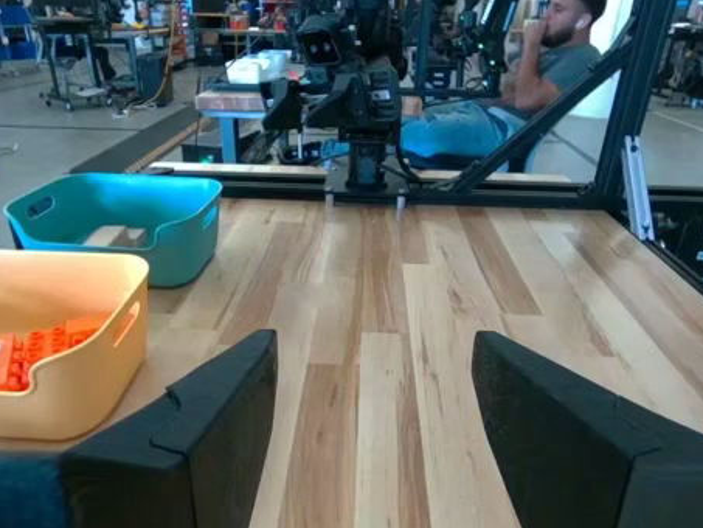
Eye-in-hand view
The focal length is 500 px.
point x=50, y=103 depth ... 5.06 m
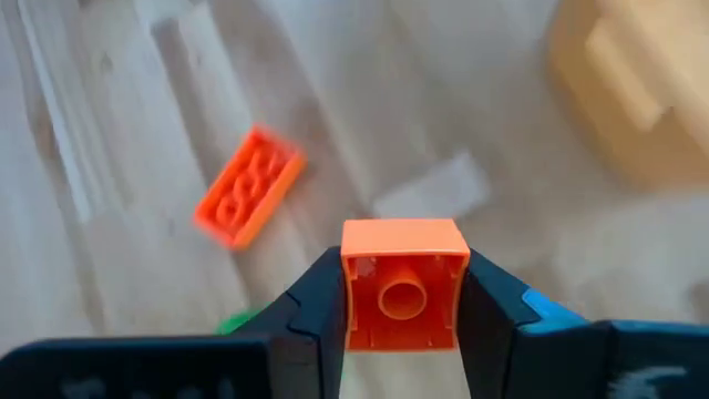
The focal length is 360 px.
point x=26, y=172 depth ... 0.24 m
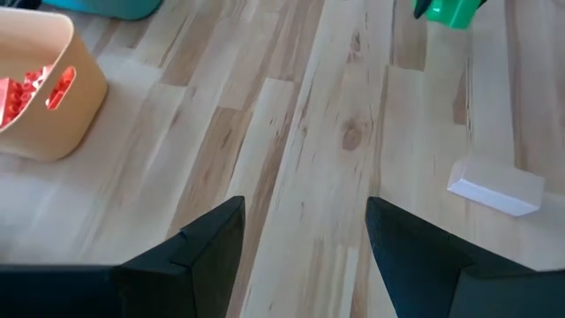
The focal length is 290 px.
point x=312, y=172 depth ... 0.28 m
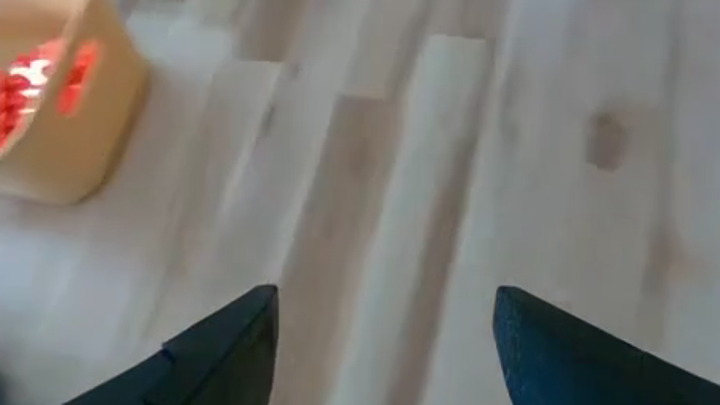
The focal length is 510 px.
point x=649, y=71 depth ... 0.28 m
